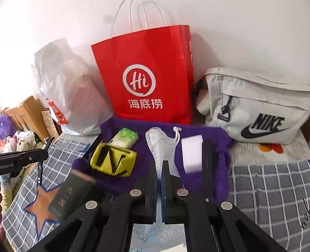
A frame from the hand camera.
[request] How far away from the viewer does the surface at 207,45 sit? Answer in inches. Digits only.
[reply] 13.0
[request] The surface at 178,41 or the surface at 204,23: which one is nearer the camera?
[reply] surface at 178,41
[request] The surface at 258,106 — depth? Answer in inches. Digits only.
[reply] 10.0
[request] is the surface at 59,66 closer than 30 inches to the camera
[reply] yes
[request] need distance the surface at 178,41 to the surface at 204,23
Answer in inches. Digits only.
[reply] 5.7
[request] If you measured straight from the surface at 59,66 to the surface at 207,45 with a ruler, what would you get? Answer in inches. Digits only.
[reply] 15.8
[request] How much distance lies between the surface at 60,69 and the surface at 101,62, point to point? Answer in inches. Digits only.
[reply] 4.6
